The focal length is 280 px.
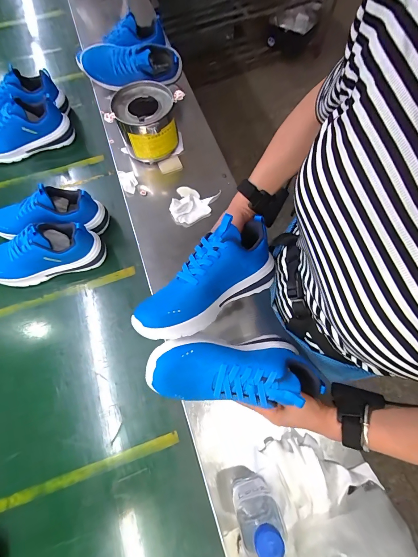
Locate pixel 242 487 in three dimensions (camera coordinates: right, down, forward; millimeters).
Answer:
(49, 311, 417)

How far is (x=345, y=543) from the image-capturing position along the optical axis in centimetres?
37.9

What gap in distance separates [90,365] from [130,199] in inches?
14.89

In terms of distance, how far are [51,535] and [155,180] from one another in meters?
0.712

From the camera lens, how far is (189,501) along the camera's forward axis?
474mm

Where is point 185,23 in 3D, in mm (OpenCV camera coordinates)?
(-129, -1429, 1567)

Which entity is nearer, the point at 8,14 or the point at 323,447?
the point at 323,447

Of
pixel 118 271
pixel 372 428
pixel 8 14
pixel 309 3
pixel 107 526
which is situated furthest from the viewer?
pixel 309 3

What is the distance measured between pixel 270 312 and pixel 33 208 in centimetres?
55.9

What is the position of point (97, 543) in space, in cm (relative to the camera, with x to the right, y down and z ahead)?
(-18.2, 43.4, 45.8)

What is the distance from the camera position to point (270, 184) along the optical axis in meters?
0.446

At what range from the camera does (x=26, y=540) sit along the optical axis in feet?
1.513

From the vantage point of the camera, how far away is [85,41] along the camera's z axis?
1011 mm

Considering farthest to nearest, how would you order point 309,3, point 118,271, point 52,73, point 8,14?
1. point 309,3
2. point 8,14
3. point 52,73
4. point 118,271

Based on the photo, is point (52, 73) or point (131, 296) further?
point (52, 73)

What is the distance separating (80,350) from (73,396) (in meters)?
0.085

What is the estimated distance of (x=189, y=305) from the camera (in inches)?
15.00

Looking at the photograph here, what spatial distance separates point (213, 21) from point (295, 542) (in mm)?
2226

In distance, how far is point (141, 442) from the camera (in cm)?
50.6

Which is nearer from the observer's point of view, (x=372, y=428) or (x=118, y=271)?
(x=372, y=428)

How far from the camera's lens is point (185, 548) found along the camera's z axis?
45.0 cm

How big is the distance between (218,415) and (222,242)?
314mm

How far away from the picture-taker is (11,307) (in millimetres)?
596
